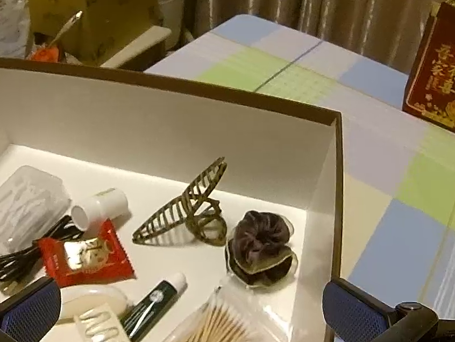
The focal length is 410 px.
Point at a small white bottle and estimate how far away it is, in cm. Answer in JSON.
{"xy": [101, 208], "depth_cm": 34.6}
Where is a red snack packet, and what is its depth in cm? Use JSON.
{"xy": [86, 257], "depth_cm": 31.8}
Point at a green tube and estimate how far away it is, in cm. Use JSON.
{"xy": [153, 308], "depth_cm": 30.3}
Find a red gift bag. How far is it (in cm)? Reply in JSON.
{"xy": [453, 71], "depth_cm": 42.3}
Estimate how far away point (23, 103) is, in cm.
39.0
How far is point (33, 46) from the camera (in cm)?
110.0
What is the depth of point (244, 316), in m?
0.296
